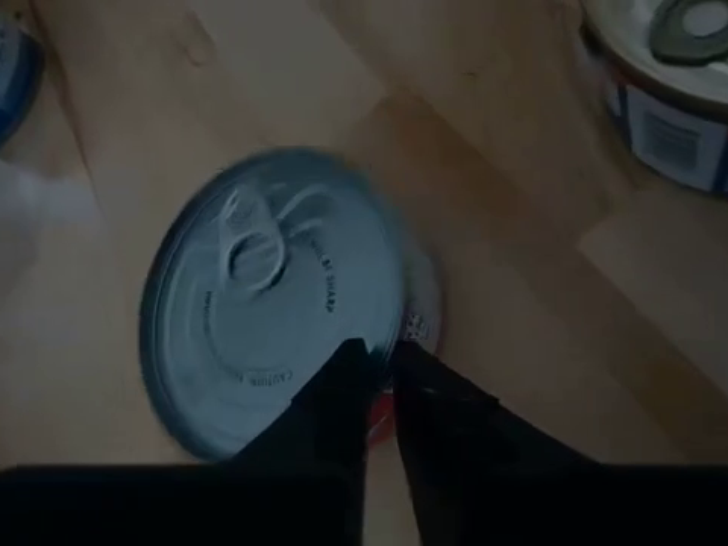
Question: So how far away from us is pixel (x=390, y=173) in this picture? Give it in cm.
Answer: 15.3 cm.

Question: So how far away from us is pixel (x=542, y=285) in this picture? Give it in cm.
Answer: 12.5 cm.

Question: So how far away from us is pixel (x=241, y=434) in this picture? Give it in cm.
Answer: 11.9 cm.

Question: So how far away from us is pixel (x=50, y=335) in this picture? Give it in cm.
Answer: 21.6 cm.

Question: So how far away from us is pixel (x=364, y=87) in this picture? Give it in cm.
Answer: 16.5 cm.

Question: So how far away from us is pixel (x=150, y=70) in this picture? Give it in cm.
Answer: 22.7 cm.

